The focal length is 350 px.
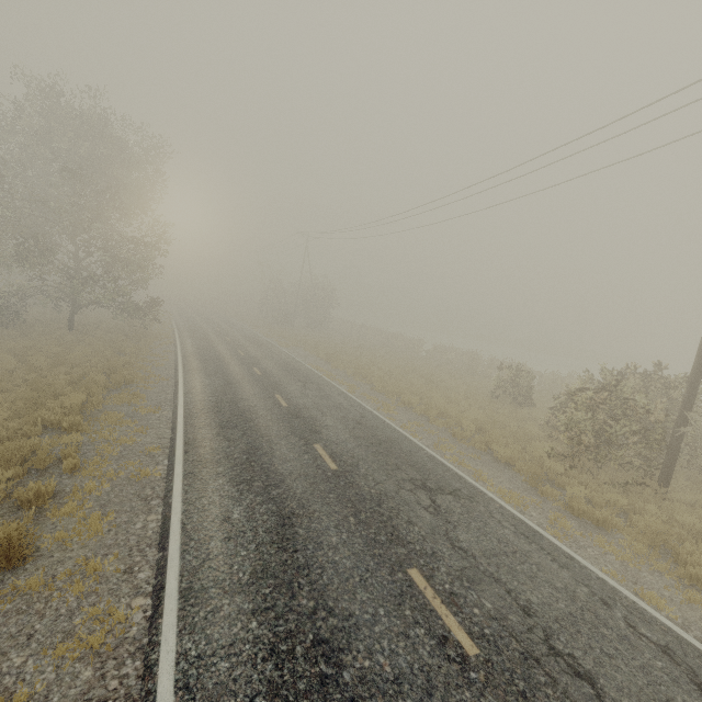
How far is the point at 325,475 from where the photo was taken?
865 cm

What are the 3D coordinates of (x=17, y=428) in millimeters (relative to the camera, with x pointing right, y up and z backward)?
(-8951, -2072, -9406)

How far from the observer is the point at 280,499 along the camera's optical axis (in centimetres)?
746

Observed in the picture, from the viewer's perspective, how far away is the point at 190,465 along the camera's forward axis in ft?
28.0

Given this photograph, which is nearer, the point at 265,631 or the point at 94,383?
the point at 265,631

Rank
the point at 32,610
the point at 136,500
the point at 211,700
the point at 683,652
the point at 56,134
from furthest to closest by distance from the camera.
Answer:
1. the point at 56,134
2. the point at 136,500
3. the point at 683,652
4. the point at 32,610
5. the point at 211,700

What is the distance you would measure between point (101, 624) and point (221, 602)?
59.0 inches

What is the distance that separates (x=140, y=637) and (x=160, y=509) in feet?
9.12

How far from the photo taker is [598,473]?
11.7 m

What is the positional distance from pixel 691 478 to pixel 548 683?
37.8ft

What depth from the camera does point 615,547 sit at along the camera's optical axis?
7648mm

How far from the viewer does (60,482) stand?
24.7 feet

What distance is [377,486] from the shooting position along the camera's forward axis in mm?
8461

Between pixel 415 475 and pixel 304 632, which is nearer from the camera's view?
pixel 304 632

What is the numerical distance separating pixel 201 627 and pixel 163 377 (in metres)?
13.1

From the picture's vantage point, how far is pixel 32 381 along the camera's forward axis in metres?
12.8

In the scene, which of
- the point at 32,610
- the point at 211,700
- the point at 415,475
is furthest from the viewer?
the point at 415,475

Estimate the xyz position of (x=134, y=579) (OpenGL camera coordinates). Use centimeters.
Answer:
(-330, -348, -535)

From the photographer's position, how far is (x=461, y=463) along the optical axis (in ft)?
35.6

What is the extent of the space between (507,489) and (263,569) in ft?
23.1

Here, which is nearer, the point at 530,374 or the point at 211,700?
the point at 211,700

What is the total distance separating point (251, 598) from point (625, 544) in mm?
8045

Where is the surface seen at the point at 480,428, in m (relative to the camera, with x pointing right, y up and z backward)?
(5.68, -3.38, -15.34)
